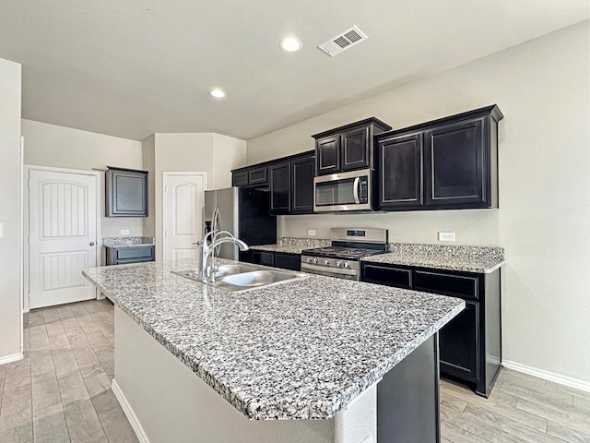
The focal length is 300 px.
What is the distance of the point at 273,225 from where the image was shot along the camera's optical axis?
4527 mm

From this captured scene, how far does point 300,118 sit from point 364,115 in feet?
3.26

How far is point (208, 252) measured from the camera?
5.73ft

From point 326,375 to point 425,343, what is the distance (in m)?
0.75

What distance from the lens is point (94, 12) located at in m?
2.09

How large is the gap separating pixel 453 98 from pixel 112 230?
17.0 ft

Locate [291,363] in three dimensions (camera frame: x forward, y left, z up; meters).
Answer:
(0.71, 0.01, -0.34)

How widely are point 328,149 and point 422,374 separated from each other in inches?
100

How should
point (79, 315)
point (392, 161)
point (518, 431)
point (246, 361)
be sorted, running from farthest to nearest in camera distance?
point (79, 315)
point (392, 161)
point (518, 431)
point (246, 361)

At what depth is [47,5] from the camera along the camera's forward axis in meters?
2.04

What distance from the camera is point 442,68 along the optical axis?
2.85 metres

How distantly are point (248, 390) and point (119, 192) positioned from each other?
507cm

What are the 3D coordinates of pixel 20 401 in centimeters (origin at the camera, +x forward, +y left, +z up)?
(206, 190, -125)

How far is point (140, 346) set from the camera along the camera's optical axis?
170cm

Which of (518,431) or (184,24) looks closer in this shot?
(518,431)

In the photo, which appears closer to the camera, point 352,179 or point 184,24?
point 184,24

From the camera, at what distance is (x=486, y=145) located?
2.31 metres

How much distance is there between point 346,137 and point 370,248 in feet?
4.10

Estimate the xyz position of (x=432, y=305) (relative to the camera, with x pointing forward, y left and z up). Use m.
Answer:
(1.18, -0.55, -0.34)

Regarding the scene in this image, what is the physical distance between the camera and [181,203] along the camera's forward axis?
4.81m

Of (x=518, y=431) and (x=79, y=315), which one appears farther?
(x=79, y=315)

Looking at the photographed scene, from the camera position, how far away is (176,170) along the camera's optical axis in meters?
4.81

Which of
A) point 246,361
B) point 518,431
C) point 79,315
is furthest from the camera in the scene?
point 79,315
